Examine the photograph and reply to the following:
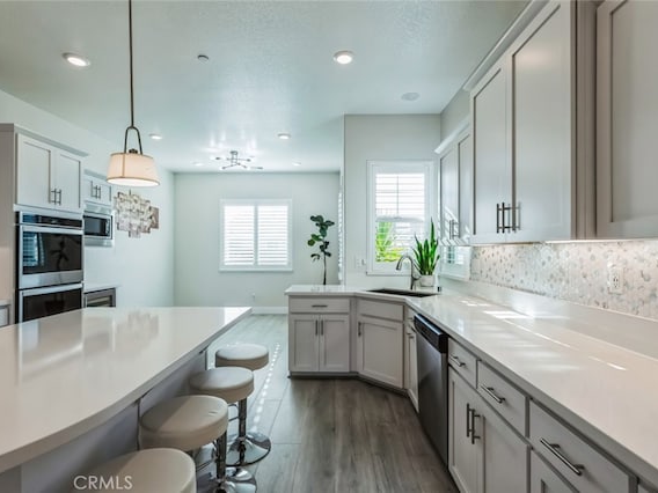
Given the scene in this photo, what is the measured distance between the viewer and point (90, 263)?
4617mm

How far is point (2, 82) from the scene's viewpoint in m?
3.16

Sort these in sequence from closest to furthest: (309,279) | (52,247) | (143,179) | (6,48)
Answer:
(143,179) < (6,48) < (52,247) < (309,279)

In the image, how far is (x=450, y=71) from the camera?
2938 millimetres

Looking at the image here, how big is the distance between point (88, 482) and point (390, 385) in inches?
102

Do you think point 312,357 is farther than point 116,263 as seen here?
No

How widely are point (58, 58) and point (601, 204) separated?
12.2ft

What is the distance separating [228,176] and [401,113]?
14.0ft

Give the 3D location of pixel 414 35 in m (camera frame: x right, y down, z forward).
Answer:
(0.59, -1.47, 2.43)

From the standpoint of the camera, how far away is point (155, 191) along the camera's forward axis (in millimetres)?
6331

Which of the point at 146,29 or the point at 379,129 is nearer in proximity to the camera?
the point at 146,29

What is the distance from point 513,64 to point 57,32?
2.96 m

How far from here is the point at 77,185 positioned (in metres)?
3.53

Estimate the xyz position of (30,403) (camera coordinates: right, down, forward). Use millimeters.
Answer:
(-786, 413, 918)

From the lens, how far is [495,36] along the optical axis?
246 cm

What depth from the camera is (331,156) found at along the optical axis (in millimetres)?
5820

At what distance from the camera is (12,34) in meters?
2.45

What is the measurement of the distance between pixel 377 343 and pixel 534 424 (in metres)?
2.24

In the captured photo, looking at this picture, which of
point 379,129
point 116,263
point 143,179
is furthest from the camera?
point 116,263

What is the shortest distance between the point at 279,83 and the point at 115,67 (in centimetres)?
136

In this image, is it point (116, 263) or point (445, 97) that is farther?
point (116, 263)

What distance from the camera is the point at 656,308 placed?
1.27 meters

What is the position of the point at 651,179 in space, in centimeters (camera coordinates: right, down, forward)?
(98, -20, 106)
